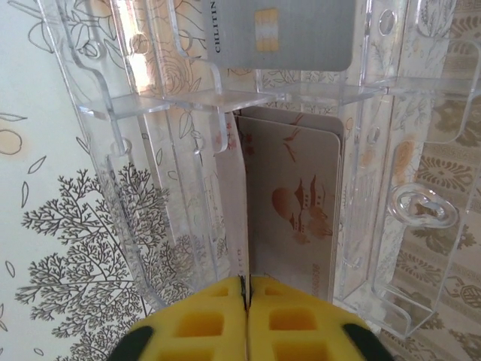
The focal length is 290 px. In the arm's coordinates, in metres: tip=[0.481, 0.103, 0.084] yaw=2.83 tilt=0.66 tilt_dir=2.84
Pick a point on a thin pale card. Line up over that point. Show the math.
Thin pale card: at (234, 195)
Going straight down, the gripper lands at: (159, 209)
Offset right in the picture ≈ 0.000 m
Offset up in the picture ≈ 0.032 m
Picture right, in the arm's axes = (cos(yaw), sin(yaw)) = (cos(2.83), sin(2.83)) = (-0.952, 0.307)
Picture up, in the arm's axes = (-sin(yaw), cos(yaw)) = (-0.307, -0.952)
Move = offset right · picture right + offset up · picture up = 0.000 · (-0.952, 0.307) + 0.032 · (-0.307, -0.952) = (-0.010, -0.030) m
Goal = tip + move = (0.481, 0.103) + (-0.010, -0.030) = (0.471, 0.073) m
Length of the move = √((-0.010)² + (-0.030)²) = 0.032 m
Already lined up (within 0.02 m)? 0.032 ≥ 0.02, so no
